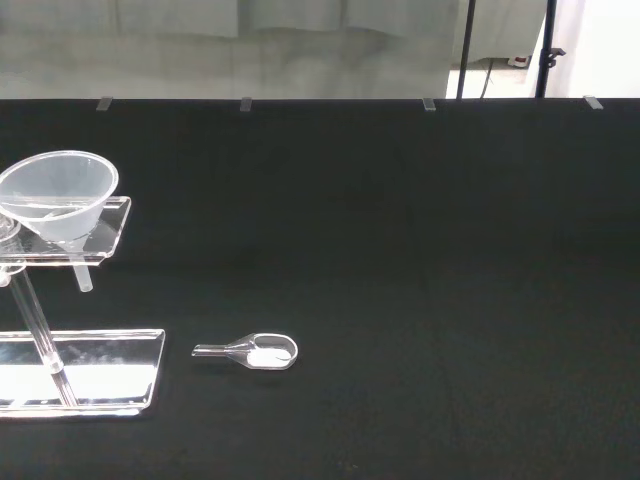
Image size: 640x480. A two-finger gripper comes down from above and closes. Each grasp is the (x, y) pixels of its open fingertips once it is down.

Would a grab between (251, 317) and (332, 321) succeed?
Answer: No

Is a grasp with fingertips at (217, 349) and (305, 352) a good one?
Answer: Yes

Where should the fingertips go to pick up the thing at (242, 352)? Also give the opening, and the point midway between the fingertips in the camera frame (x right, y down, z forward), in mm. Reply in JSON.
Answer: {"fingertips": [[219, 346], [304, 354]], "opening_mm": 88, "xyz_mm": [-62, 112, 626]}

